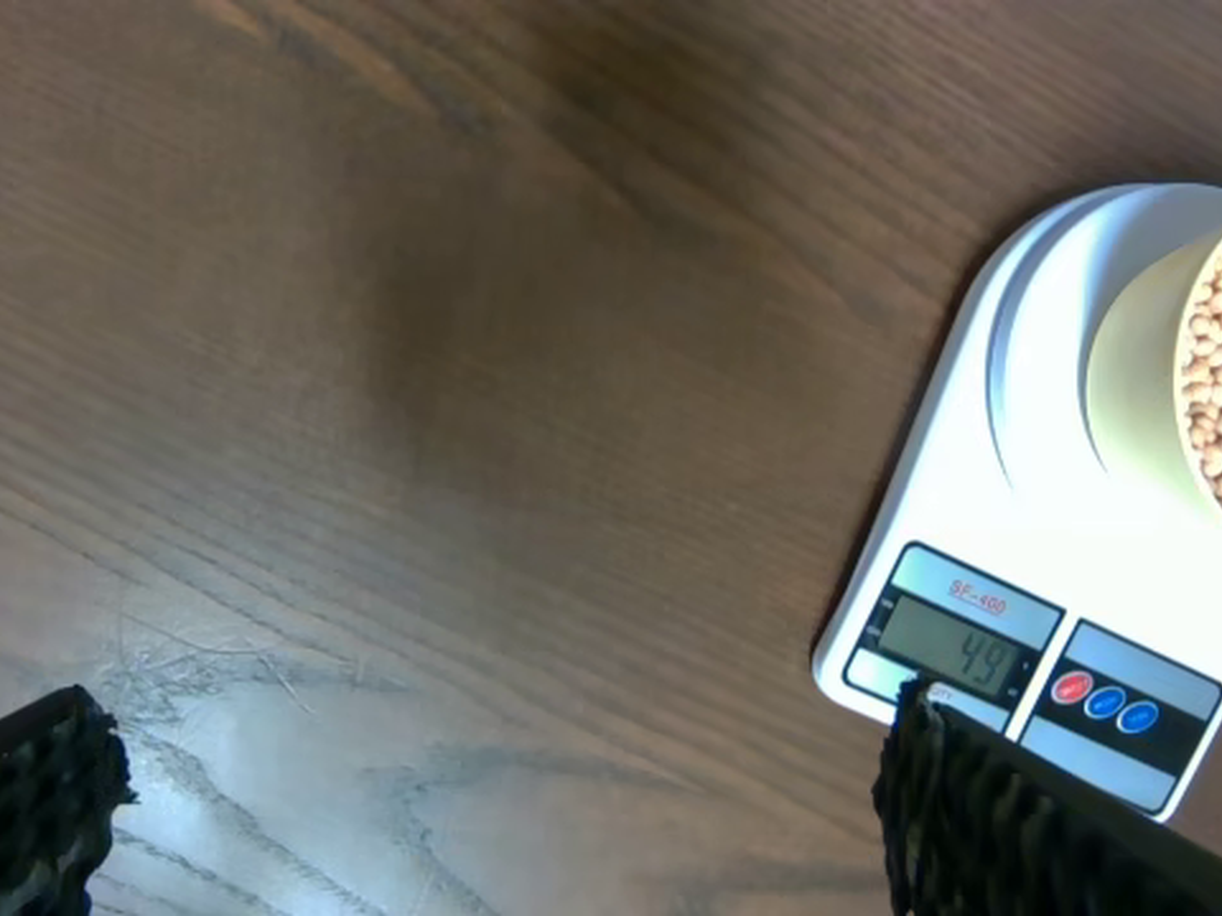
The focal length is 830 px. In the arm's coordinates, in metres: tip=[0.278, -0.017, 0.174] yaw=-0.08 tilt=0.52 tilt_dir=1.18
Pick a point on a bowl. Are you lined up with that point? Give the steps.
Bowl: at (1139, 347)
Going straight down, the gripper lands at: (409, 583)
Offset right in the image: about 0.212 m
Offset up in the image: about 0.075 m
Image right, in the arm's axes = (cos(yaw), sin(yaw)) = (cos(-0.08), sin(-0.08)) = (0.997, -0.080)
Image up, in the arm's axes = (-sin(yaw), cos(yaw)) = (0.080, 0.997)
Move = offset right * image right + offset up * image up = 0.212 * (0.997, -0.080) + 0.075 * (0.080, 0.997) = (0.217, 0.058) m
New position = tip + move = (0.278, -0.017) + (0.217, 0.058) = (0.495, 0.041) m
Distance to move = sqrt(0.217^2 + 0.058^2) = 0.225 m
Lined up (within 0.02 m)? 0.225 >= 0.02, so no
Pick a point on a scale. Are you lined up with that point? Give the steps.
Scale: at (1047, 589)
Going straight down, the gripper lands at: (409, 583)
Offset right in the image: about 0.220 m
Offset up in the image: about -0.001 m
Image right, in the arm's axes = (cos(yaw), sin(yaw)) = (cos(-0.08), sin(-0.08)) = (0.997, -0.080)
Image up, in the arm's axes = (-sin(yaw), cos(yaw)) = (0.080, 0.997)
Move = offset right * image right + offset up * image up = 0.220 * (0.997, -0.080) + (-0.001) * (0.080, 0.997) = (0.219, -0.019) m
New position = tip + move = (0.278, -0.017) + (0.219, -0.019) = (0.497, -0.036) m
Distance to move = sqrt(0.219^2 + (-0.019)^2) = 0.220 m
Lined up (within 0.02 m)? 0.220 >= 0.02, so no
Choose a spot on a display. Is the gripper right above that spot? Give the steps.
Display: at (950, 647)
Going straight down, the gripper lands at: (409, 583)
Offset right in the image: about 0.184 m
Offset up in the image: about -0.021 m
Image right, in the arm's axes = (cos(yaw), sin(yaw)) = (cos(-0.08), sin(-0.08)) = (0.997, -0.080)
Image up, in the arm's axes = (-sin(yaw), cos(yaw)) = (0.080, 0.997)
Move = offset right * image right + offset up * image up = 0.184 * (0.997, -0.080) + (-0.021) * (0.080, 0.997) = (0.182, -0.036) m
New position = tip + move = (0.278, -0.017) + (0.182, -0.036) = (0.460, -0.053) m
Distance to move = sqrt(0.182^2 + (-0.036)^2) = 0.186 m
Lined up (within 0.02 m)? 0.186 >= 0.02, so no
